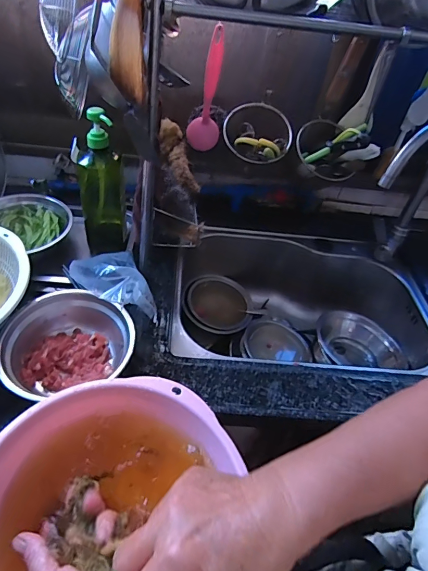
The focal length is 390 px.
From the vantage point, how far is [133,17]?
397 millimetres

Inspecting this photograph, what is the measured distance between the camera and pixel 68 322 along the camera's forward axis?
0.631 m

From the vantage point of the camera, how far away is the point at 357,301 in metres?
0.979

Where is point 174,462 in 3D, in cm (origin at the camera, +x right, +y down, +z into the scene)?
(-4.8, 20.6, 47.9)

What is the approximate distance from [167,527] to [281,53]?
2.476ft

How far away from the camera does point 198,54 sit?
2.291 feet

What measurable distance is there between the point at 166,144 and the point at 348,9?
0.384 m

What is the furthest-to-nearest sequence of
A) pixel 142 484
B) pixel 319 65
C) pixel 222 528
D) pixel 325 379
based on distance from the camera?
pixel 319 65, pixel 325 379, pixel 142 484, pixel 222 528

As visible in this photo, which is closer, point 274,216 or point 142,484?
point 142,484

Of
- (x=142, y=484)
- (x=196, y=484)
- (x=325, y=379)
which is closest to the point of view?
(x=196, y=484)

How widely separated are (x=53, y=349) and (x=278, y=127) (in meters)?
0.573

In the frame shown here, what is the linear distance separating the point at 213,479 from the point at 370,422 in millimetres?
133

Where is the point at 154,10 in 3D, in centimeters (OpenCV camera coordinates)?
(-6.8, -31.5, 41.5)

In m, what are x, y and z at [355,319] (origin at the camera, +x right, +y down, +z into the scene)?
(0.312, 0.071, 0.894)

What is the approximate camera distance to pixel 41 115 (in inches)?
30.87

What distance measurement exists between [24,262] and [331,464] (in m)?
0.518

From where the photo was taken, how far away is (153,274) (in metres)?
0.751

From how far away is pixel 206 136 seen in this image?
74.6 centimetres

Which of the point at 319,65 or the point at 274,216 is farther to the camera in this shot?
the point at 274,216

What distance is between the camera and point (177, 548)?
258 millimetres

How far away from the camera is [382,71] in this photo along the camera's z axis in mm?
697

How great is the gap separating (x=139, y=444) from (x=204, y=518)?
0.751ft
